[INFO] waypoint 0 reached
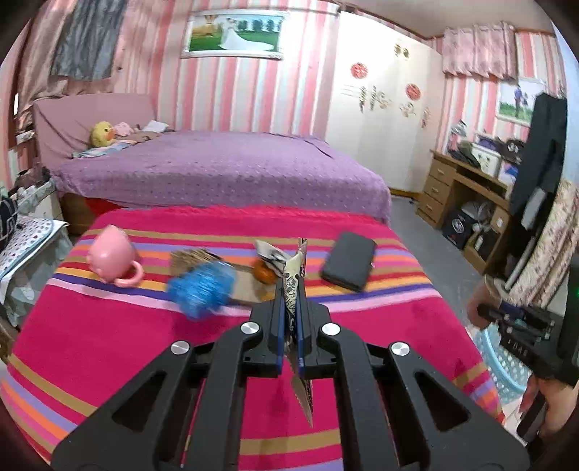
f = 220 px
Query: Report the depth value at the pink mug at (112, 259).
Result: It's roughly 0.249 meters from the lens.
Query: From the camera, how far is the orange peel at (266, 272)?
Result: About 0.319 meters.
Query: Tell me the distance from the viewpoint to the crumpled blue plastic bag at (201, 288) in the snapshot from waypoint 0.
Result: The crumpled blue plastic bag at (201, 288) in the snapshot from waypoint 0 sits about 0.240 meters away.
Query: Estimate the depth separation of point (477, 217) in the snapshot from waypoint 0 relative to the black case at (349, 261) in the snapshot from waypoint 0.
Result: Just about 1.122 meters.
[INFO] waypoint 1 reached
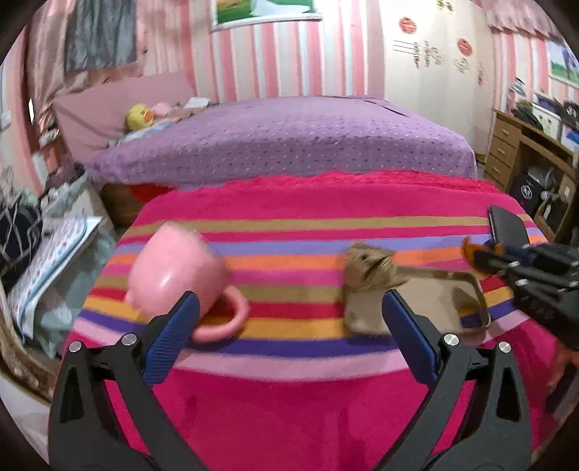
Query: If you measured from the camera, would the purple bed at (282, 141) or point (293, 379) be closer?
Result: It's point (293, 379).
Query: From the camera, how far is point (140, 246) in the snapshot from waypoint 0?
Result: The depth is 0.346 meters.
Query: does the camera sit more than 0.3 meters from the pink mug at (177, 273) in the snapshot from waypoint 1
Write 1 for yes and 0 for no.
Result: 0
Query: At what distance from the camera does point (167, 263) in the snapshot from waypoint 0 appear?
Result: It's roughly 0.329 meters from the lens.
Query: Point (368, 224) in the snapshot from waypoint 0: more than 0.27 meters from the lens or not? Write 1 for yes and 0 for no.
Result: 1
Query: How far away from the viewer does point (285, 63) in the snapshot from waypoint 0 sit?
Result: Somewhere near 2.269 meters.
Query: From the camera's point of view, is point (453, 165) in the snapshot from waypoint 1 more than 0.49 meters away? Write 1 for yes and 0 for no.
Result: 1
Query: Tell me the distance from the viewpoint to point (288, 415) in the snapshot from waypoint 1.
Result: Close to 0.111 meters.
